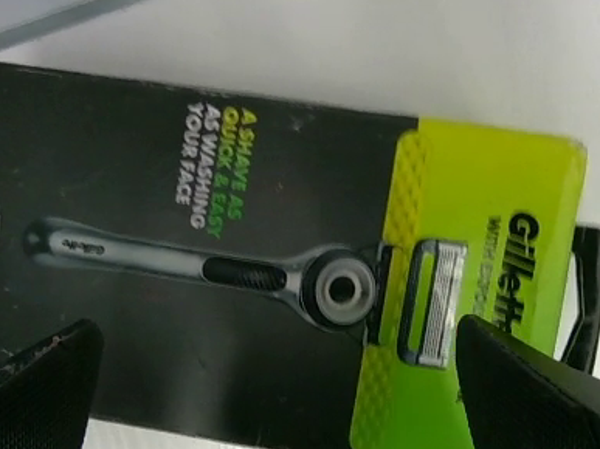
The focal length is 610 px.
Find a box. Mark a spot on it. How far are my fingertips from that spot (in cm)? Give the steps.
Where the fingertips would meet: pixel (271, 330), depth ≈ 14.9 cm
Box: pixel (278, 260), depth ≈ 16.5 cm
Forward = object depth - fingertip depth = 16.5 - 14.9 = 1.6 cm
Right of the fingertips ≈ 0.2 cm
Down from the fingertips ≈ -1.7 cm
Distance = √(forward² + right² + down²) = √(1.6² + 0.2² + (-1.7)²) = 2.3 cm
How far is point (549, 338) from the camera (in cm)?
16.3
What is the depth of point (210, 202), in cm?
16.6
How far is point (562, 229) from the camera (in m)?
0.159
